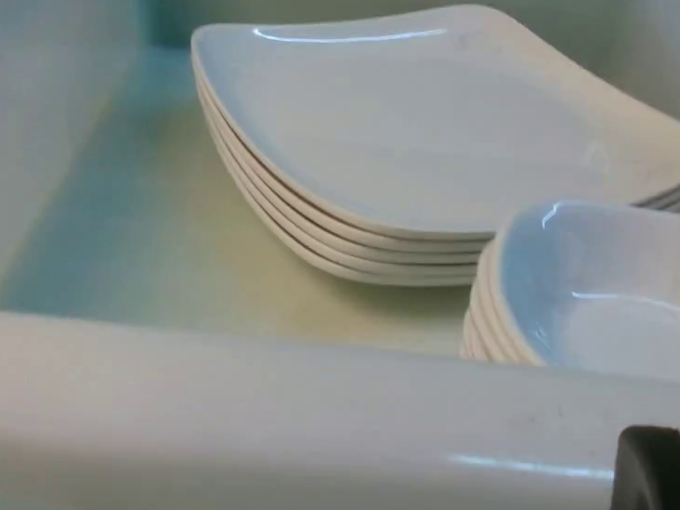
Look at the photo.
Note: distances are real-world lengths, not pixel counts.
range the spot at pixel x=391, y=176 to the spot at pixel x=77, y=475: 11 inches
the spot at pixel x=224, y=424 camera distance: 6 inches
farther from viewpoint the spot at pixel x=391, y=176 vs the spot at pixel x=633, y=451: The spot at pixel x=391, y=176
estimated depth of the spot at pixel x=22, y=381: 6 inches
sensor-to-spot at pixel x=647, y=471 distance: 4 inches
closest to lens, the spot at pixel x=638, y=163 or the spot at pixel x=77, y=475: The spot at pixel x=77, y=475
